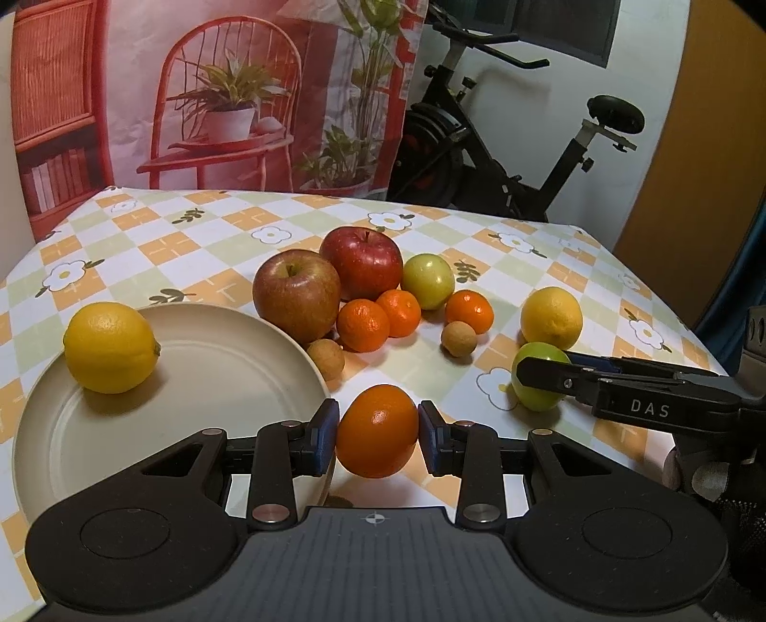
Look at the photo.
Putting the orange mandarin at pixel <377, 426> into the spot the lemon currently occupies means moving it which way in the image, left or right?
Left
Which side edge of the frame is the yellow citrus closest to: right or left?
Right
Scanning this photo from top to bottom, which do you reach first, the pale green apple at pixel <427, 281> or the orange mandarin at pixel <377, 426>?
The pale green apple
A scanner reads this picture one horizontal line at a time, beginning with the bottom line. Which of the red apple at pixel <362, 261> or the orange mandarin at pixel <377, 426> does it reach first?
The orange mandarin
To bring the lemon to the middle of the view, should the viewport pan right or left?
Left
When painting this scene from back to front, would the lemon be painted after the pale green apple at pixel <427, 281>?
Yes
